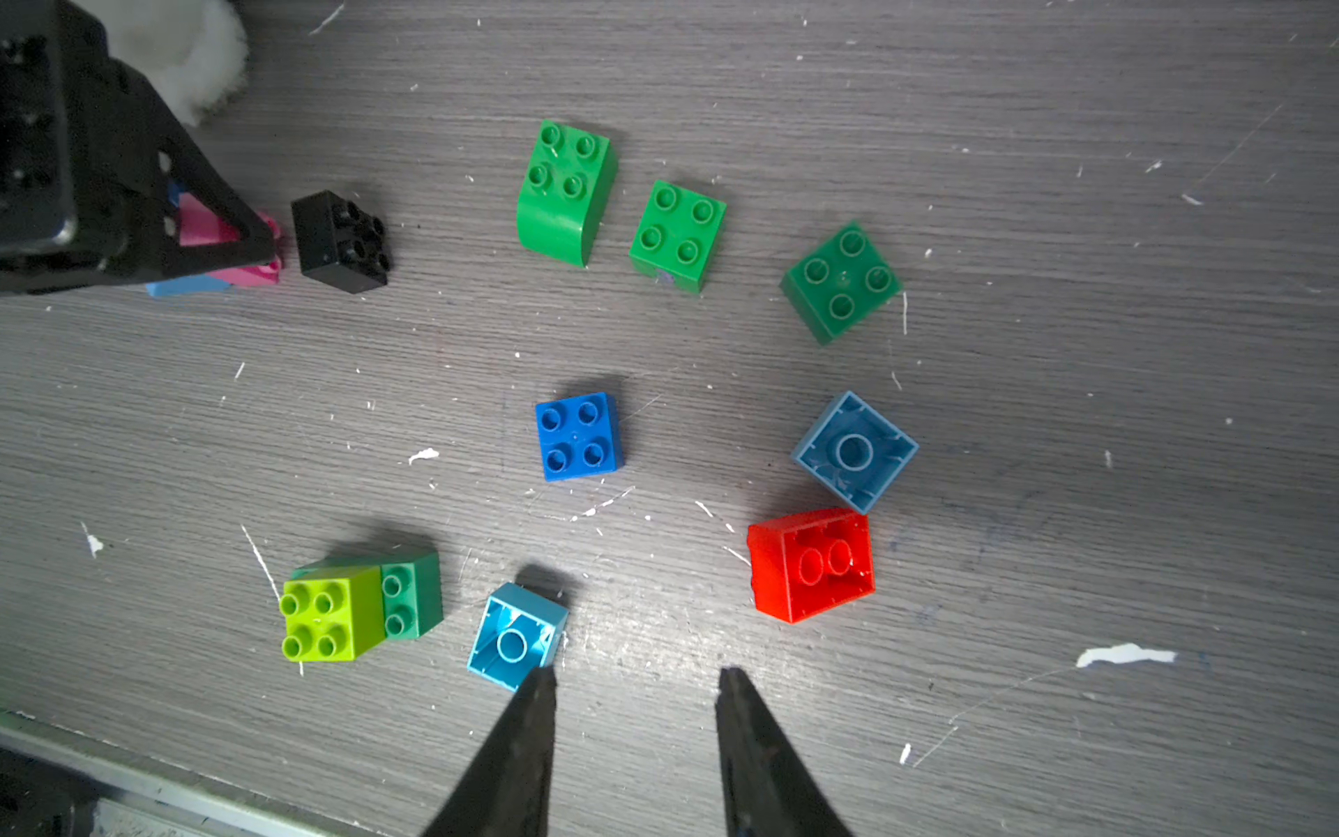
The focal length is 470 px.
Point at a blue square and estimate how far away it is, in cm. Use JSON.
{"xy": [853, 448], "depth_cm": 18.1}
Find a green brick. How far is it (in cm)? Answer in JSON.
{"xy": [681, 219], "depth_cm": 19.0}
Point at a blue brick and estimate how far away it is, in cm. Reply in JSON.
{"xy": [523, 623], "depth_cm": 20.1}
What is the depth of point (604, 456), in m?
0.191
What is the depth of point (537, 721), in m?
0.079
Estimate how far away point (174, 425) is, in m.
0.253
